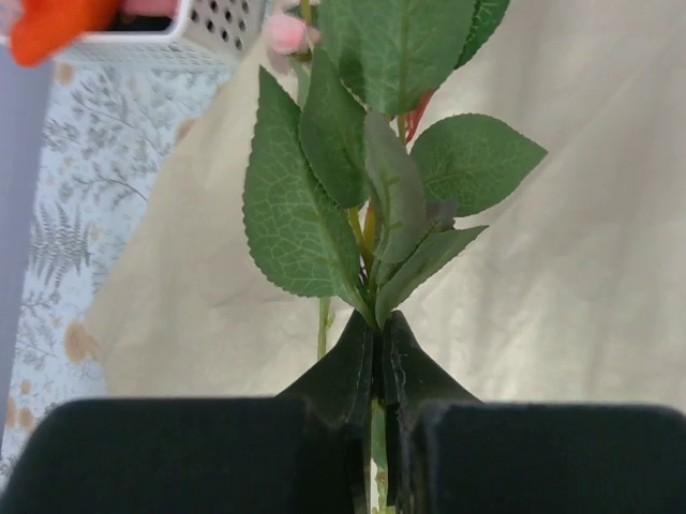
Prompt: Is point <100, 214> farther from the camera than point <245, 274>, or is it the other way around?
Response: point <100, 214>

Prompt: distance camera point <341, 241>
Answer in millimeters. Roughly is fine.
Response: 120 mm

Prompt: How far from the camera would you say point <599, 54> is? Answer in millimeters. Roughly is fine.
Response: 259 mm

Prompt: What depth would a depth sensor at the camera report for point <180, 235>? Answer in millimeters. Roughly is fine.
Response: 442 mm

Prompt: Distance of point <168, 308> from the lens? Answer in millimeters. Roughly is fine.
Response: 449 mm

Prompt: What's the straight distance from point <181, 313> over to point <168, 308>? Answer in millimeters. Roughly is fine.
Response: 17 mm

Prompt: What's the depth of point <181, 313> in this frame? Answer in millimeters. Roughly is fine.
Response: 440 mm

